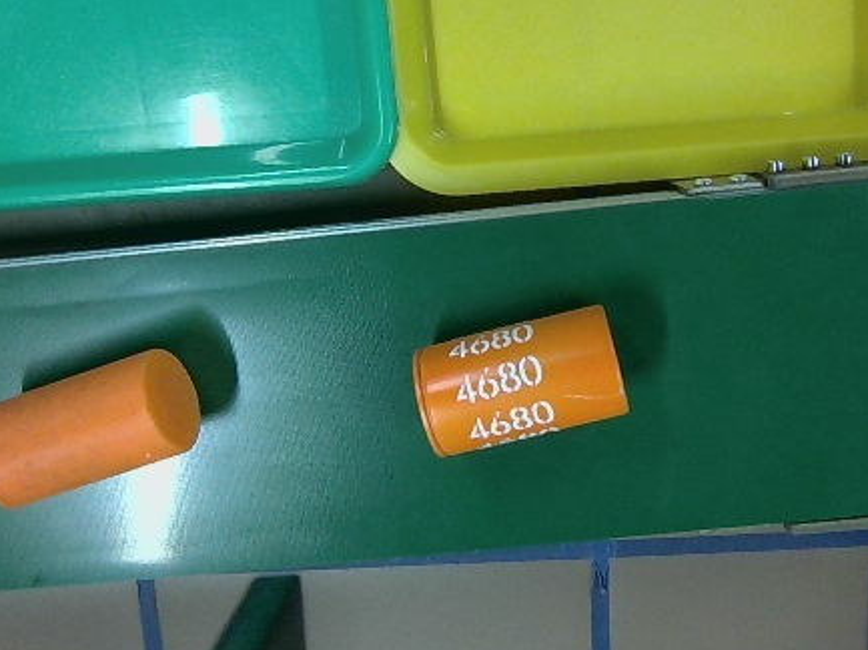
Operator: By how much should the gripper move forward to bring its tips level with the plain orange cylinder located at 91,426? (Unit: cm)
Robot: 21.9 cm
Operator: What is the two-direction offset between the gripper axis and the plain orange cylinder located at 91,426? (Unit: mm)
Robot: left: 185 mm, down: 32 mm
